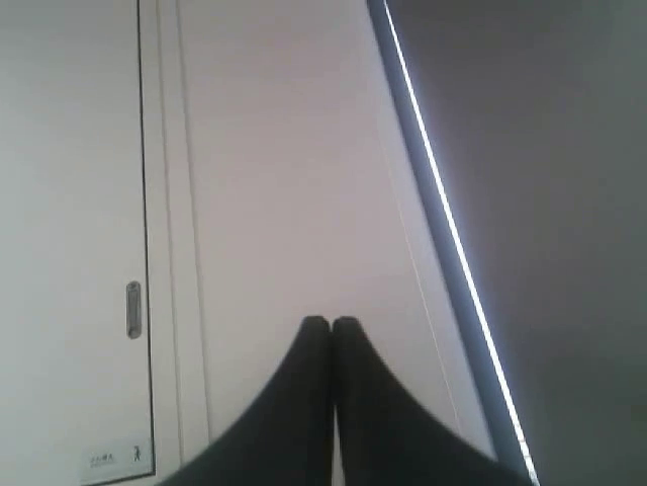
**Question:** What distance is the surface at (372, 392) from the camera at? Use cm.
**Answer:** Roughly 8.2cm from the viewpoint.

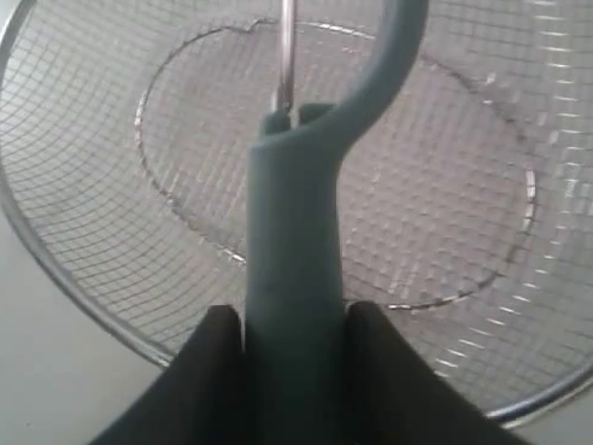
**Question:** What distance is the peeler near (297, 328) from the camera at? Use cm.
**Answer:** Roughly 10.4cm from the viewpoint.

